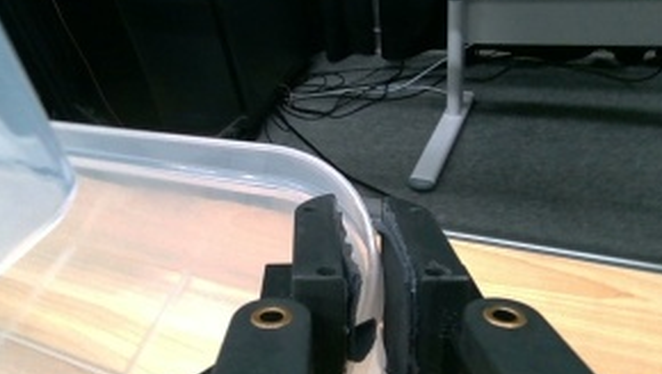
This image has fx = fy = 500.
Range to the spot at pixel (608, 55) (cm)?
178.3 cm.
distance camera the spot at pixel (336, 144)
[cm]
160.6 cm.
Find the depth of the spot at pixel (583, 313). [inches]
9.4 in.
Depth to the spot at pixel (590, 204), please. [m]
1.236 m.
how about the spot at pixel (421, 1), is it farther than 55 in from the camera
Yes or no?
Yes.
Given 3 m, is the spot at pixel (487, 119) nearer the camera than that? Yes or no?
Yes.
